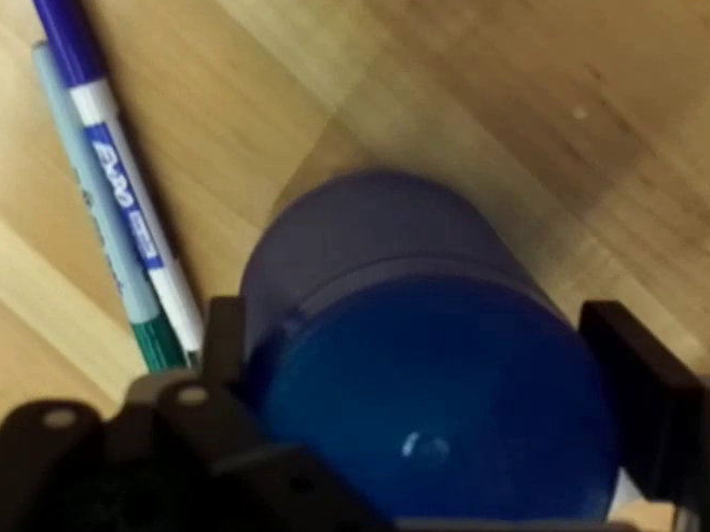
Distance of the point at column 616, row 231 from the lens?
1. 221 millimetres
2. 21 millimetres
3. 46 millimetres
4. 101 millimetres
1
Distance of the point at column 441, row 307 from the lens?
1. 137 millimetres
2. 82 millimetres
1
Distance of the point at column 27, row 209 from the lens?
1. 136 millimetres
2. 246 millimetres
2
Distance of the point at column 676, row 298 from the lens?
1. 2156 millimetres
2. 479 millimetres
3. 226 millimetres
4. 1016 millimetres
3
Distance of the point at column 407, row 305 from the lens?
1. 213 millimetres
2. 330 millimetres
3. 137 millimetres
3
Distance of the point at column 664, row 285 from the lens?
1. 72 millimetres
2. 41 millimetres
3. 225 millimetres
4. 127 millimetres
3
